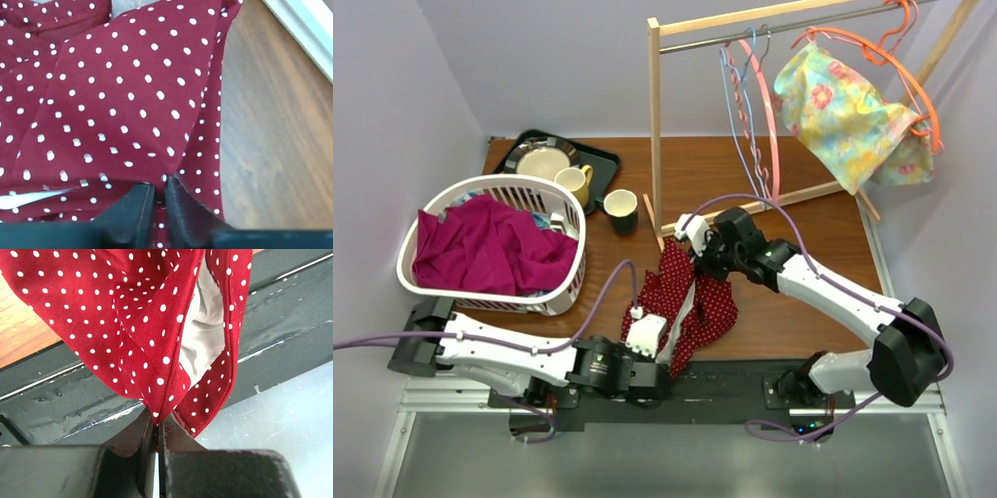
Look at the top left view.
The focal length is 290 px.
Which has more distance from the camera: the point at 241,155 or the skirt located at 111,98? the point at 241,155
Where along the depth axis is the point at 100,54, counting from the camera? 169 millimetres
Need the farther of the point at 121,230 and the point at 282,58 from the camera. the point at 282,58
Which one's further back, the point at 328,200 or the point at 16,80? the point at 328,200
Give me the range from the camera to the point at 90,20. 229 millimetres
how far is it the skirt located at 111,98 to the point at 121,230 96 millimetres
